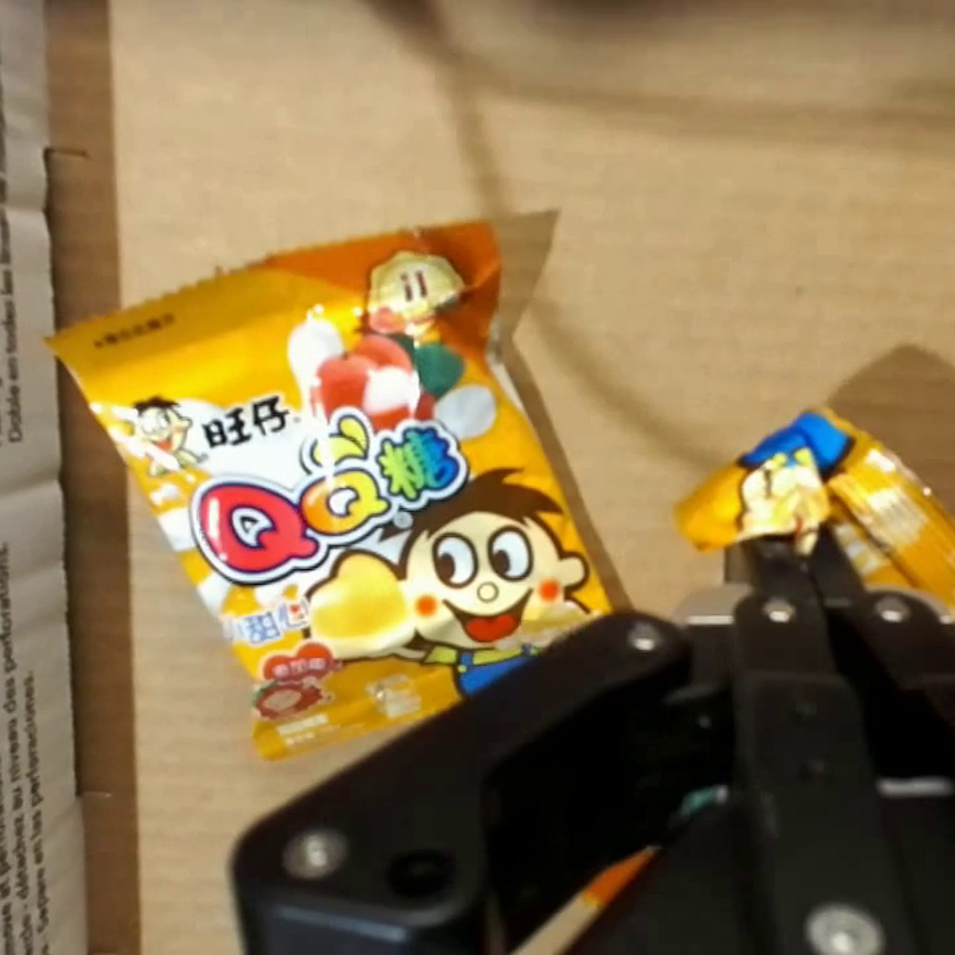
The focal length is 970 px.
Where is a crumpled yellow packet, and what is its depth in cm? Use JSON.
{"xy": [870, 498], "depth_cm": 16.2}
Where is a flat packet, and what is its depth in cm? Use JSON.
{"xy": [341, 491], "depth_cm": 20.3}
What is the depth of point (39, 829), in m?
0.224
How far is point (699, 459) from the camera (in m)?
0.225
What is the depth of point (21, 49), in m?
0.197
